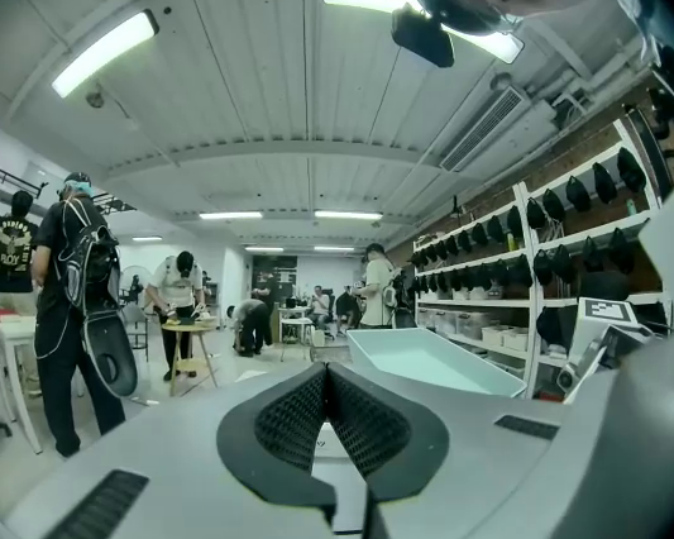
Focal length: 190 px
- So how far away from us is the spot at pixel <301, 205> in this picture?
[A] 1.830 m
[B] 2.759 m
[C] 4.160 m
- C
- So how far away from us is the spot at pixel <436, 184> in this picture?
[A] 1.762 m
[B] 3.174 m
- B
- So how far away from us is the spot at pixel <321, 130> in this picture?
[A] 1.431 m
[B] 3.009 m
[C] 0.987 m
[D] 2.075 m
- D
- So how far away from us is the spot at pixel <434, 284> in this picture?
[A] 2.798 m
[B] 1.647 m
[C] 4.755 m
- A
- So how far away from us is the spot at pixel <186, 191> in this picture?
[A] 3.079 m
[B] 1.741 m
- A
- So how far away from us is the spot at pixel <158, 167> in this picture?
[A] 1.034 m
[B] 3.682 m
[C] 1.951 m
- C
